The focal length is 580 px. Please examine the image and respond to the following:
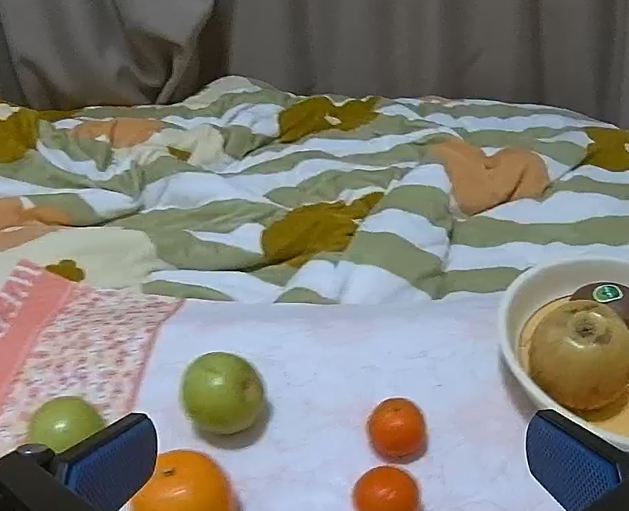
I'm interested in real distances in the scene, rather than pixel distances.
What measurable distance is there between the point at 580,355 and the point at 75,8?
1.367 meters

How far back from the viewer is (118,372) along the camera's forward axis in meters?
0.409

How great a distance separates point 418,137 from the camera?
3.646ft

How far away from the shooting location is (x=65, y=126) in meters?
1.190

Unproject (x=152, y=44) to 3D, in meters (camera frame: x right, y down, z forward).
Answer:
(-0.403, -0.523, 1.319)

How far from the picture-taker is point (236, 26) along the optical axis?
1.373m

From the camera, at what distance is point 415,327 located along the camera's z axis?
1.423 ft

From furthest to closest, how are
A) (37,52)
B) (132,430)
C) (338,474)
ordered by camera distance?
(37,52) → (338,474) → (132,430)

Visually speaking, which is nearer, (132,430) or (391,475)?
(132,430)

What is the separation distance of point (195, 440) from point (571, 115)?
4.093ft

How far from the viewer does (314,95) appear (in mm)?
1363

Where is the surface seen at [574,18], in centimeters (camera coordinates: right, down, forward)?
(68.2, -64.3, 132.9)

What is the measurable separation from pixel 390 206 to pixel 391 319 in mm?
430

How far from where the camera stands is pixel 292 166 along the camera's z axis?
3.483 ft

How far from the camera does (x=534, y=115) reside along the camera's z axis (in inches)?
48.59

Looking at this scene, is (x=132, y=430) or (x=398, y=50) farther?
(x=398, y=50)

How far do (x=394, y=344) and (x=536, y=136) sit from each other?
88.0cm

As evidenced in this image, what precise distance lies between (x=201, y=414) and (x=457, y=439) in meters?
0.161

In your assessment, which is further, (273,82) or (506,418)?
(273,82)

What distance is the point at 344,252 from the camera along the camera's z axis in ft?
2.465

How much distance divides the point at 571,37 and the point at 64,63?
4.378 feet

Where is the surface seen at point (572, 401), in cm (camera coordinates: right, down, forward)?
(16.2, 9.1, 32.8)

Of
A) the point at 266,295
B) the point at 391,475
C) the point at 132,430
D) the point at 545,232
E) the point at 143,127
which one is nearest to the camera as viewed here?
the point at 132,430
